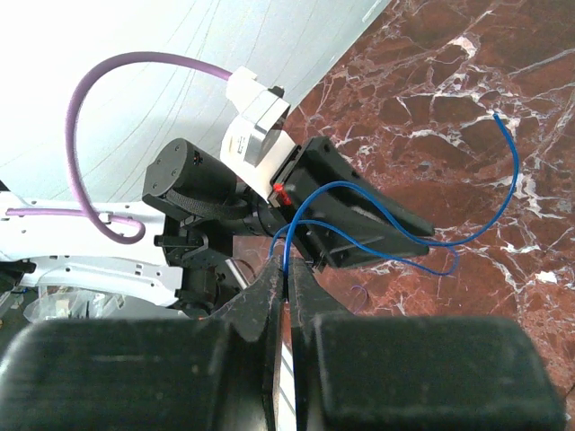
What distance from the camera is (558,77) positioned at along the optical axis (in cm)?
49.9

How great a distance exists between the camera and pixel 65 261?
0.43 meters

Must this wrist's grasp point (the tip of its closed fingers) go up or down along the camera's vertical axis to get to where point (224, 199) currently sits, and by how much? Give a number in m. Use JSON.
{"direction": "up", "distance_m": 0.035}

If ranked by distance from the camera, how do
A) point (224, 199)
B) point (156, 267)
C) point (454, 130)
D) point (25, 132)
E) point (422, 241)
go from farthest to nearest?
point (25, 132)
point (454, 130)
point (156, 267)
point (224, 199)
point (422, 241)

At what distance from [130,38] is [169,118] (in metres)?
0.16

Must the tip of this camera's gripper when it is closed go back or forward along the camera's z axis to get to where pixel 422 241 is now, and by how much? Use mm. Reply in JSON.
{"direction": "forward", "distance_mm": 121}

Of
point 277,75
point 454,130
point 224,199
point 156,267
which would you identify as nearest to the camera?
point 224,199

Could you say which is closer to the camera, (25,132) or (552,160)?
(552,160)

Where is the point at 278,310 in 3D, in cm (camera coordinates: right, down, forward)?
(-0.3, 2.2, 8.5)

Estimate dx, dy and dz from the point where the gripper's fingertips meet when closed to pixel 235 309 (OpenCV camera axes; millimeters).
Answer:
(-7, 4, -64)

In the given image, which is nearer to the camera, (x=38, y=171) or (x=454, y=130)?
(x=454, y=130)

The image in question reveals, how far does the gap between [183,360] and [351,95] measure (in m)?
0.74

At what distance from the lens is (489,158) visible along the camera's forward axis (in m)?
0.51

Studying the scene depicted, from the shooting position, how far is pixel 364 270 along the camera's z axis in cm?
54.4

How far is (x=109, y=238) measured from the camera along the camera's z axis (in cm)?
33.7

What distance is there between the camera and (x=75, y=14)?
54.4 cm

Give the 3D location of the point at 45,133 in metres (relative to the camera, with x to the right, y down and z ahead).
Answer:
(-0.434, -0.151, 0.618)

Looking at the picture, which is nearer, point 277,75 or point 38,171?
point 38,171

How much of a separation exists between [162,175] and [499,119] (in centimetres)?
48.5

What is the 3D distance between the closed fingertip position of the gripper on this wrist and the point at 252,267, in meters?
0.53

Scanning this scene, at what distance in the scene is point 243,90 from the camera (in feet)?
0.81

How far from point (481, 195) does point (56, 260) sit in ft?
1.85

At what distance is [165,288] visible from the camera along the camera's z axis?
0.50m

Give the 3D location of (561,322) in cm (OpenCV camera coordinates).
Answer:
(30.3, 11.7, 39.0)

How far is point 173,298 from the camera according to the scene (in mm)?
506

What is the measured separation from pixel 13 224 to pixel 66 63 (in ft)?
1.17

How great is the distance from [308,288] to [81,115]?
0.69 m
